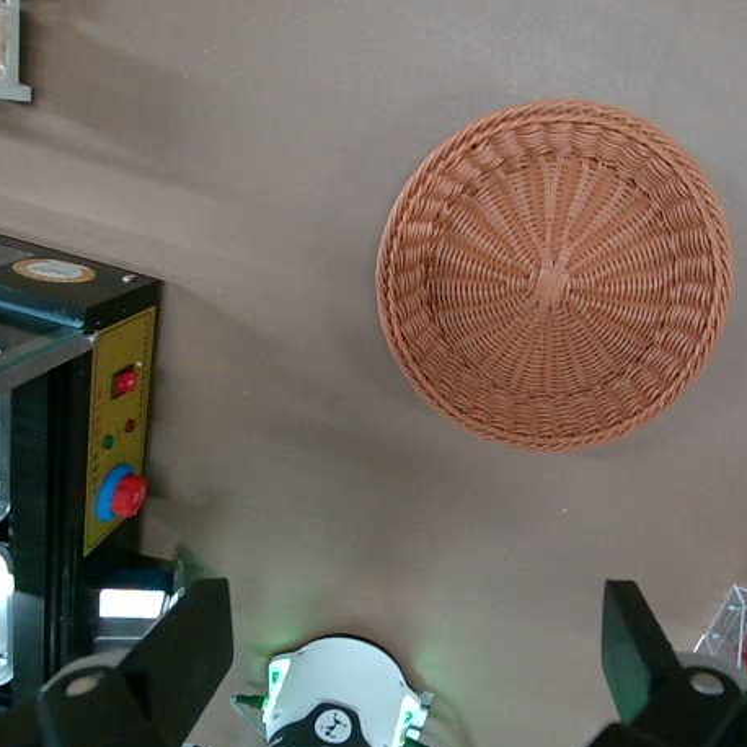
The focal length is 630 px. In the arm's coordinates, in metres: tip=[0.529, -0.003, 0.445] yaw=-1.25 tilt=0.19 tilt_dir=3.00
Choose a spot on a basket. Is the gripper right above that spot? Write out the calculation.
Basket: pixel (556, 256)
Where the gripper would land: (492, 286)
Gap right in the picture ~ 0.057 m
Gap up in the picture ~ 0.026 m
Picture right, in the arm's axes = (cos(yaw), sin(yaw)) = (cos(-1.25), sin(-1.25)) = (0.315, -0.949)
Picture up, in the arm's axes = (-sin(yaw), cos(yaw)) = (0.949, 0.315)
Move = gap right * picture right + gap up * picture up = 0.057 * (0.315, -0.949) + 0.026 * (0.949, 0.315) = (0.043, -0.046) m
Target = tip + move = (0.529, -0.003) + (0.043, -0.046) = (0.572, -0.049) m
Length of the move = sqrt(0.043**2 + (-0.046)**2) = 0.063 m
Lined up (within 0.02 m)? 0.063 >= 0.02, so no
